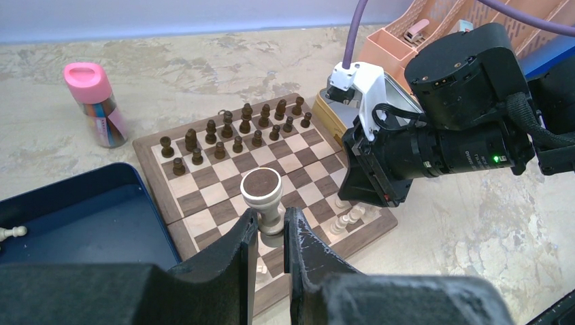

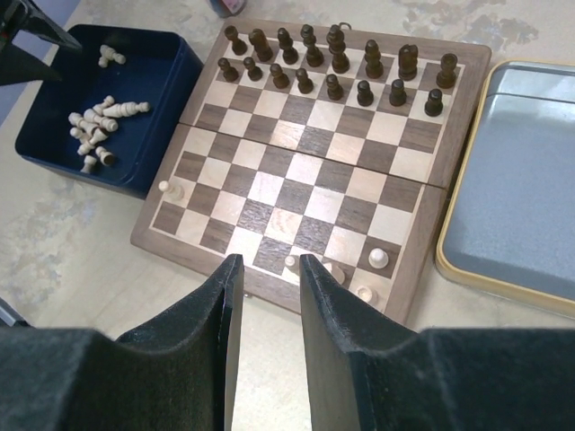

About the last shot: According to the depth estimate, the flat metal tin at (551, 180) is 0.338 metres from the camera.
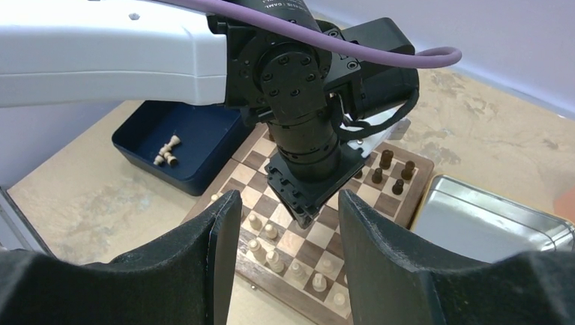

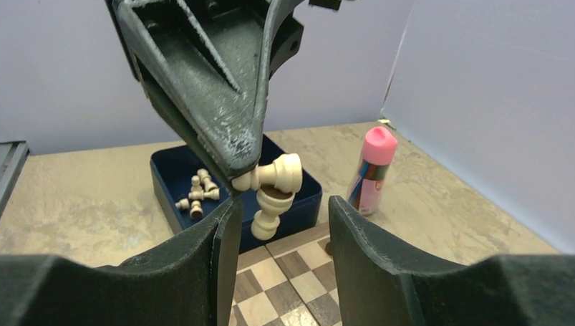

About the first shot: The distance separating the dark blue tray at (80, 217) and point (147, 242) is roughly 0.090 metres.
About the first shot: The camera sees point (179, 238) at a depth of 0.353 metres.
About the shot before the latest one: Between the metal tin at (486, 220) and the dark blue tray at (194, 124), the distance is 0.515 metres.
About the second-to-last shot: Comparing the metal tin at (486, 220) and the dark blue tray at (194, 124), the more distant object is the dark blue tray.
